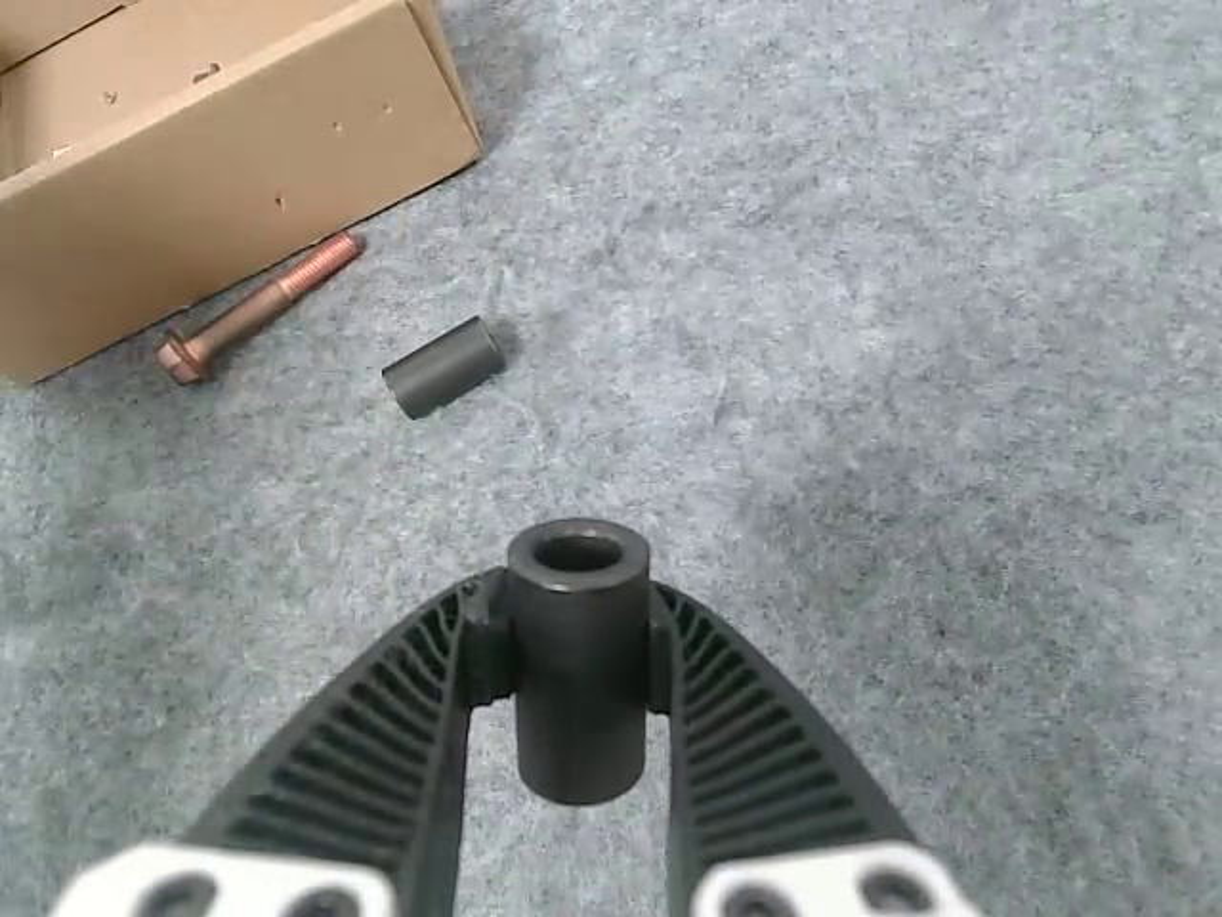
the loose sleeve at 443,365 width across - 19 millimeters
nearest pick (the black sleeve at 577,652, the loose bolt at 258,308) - The black sleeve
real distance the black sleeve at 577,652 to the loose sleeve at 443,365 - 156 millimeters
